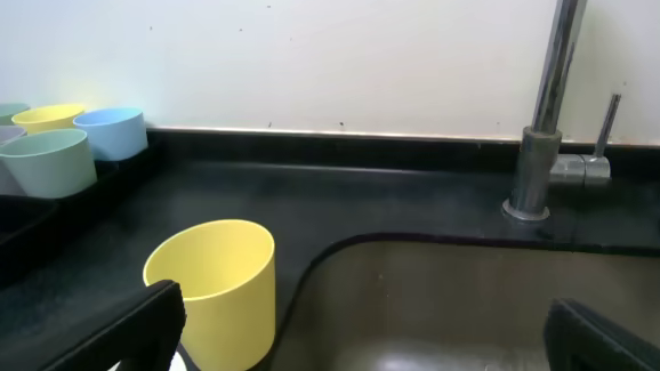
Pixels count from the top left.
Before grasping the faucet, does the gripper need to go left?
No
Could you work out how far sideways the hand must move to line up with the yellow cup at [217, 258]?
It's 0.108 meters left.
Suppose you drive the end effector forward by 0.26 meters. Would you still come up short of the yellow cup at [217, 258]?
No
How much approach distance remains between the fingertips and the faucet?
Roughly 0.268 meters.
